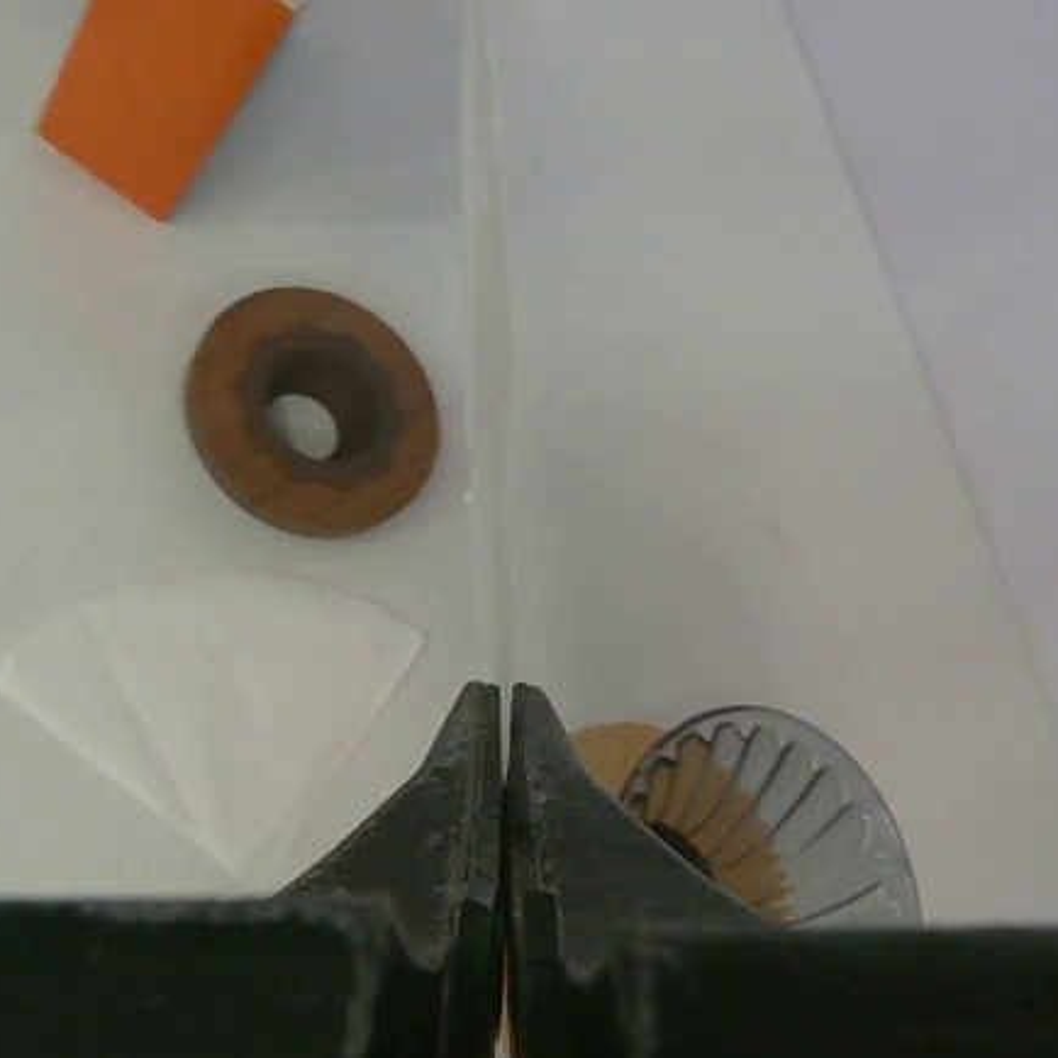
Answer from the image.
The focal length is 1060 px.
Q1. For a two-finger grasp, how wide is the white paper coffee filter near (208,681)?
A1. roughly 4.0 in

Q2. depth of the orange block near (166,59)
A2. roughly 13.5 in

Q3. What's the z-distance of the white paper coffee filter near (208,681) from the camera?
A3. roughly 14.8 in

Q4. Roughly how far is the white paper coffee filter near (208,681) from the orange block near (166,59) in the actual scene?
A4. roughly 8.3 in

